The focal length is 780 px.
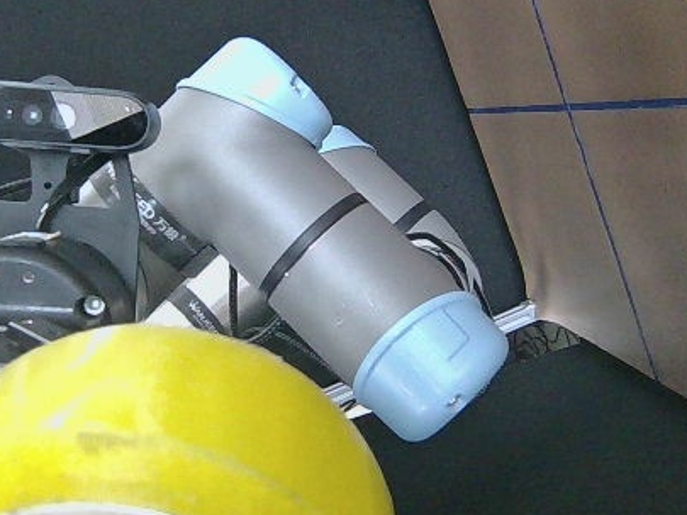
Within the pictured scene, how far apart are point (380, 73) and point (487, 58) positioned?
0.793 feet

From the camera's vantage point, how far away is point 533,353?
144.9 centimetres

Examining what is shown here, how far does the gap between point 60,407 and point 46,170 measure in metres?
0.215

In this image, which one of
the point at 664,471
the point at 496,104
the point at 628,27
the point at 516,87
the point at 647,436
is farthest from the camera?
the point at 496,104

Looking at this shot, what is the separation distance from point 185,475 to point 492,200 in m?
1.390

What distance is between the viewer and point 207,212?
0.378m

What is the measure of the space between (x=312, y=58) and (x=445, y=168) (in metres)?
0.313

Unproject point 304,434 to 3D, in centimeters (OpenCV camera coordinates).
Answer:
(-0.6, 2.8, 12.6)

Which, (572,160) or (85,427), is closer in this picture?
(85,427)

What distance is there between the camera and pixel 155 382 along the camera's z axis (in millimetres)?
120

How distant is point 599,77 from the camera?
913 millimetres

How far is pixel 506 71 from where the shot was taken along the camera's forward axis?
1.168 meters

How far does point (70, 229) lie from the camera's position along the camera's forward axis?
1.017ft

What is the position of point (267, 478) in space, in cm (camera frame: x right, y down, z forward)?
(-1.1, 3.1, 11.2)

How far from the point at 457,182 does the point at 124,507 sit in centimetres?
137.0

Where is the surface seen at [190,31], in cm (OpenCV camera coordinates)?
(-26.6, -39.4, 133.7)

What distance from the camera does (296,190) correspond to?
1.223ft

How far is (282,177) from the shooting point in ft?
1.227

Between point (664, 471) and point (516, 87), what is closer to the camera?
point (664, 471)

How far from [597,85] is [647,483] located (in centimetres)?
45.9

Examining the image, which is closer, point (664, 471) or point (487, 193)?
point (664, 471)

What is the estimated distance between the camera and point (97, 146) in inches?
11.83

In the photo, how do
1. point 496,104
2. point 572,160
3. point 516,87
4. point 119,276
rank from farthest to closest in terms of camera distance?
point 496,104, point 516,87, point 572,160, point 119,276
